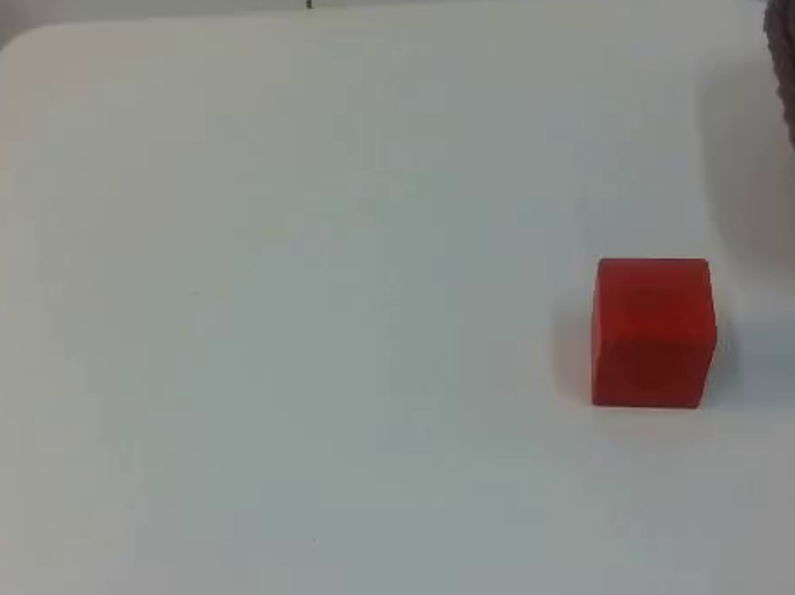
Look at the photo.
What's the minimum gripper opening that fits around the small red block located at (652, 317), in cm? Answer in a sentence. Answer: The breadth of the small red block located at (652, 317) is about 5.1 centimetres.
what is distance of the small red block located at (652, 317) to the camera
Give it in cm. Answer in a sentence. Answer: Seen from the camera, the small red block located at (652, 317) lies at a depth of 47.4 centimetres.
